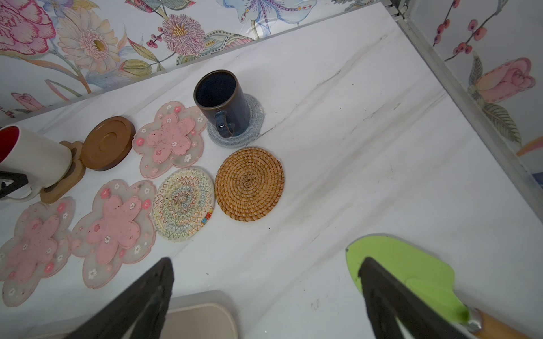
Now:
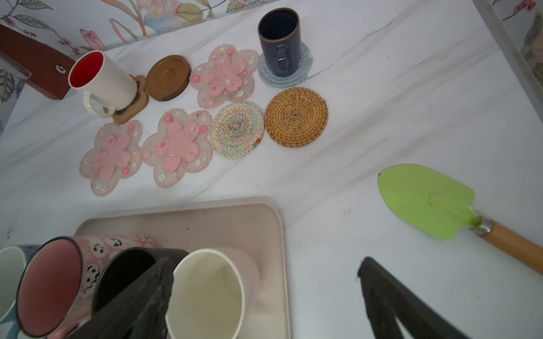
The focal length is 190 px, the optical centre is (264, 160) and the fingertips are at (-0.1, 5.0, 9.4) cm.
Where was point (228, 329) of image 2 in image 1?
out of view
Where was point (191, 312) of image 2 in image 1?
out of view
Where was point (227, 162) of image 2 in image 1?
[172, 247]
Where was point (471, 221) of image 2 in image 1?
[456, 310]
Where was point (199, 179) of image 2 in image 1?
[138, 272]
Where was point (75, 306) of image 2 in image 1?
out of view
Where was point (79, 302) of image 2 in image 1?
out of view
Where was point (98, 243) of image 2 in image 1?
out of view
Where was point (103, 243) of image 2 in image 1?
out of view
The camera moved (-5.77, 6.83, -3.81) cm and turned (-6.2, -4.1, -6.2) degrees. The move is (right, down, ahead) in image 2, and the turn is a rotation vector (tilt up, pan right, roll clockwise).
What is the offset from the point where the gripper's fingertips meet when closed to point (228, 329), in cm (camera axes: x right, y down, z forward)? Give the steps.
Match in image 1: out of view, so can't triangulate
Depth by eye ≈ 21.2 cm
Right of the camera ≈ -4.0 cm
Down from the camera ≈ 17.7 cm
Offset = (right, down, depth) - fingertips = (-4.0, 17.7, 21.2) - (-0.1, 5.0, 9.4) = (-3.9, 12.7, 11.8) cm
Between the fingers? no
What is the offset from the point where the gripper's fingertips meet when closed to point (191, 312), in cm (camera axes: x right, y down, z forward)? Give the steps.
Match in image 1: out of view, so can't triangulate
Depth by eye ≈ 20.5 cm
Right of the camera ≈ -7.9 cm
Down from the camera ≈ 15.5 cm
Offset = (right, down, depth) - fingertips = (-7.9, 15.5, 20.5) - (-0.1, 5.0, 9.4) = (-7.8, 10.5, 11.1) cm
Between the fingers? no
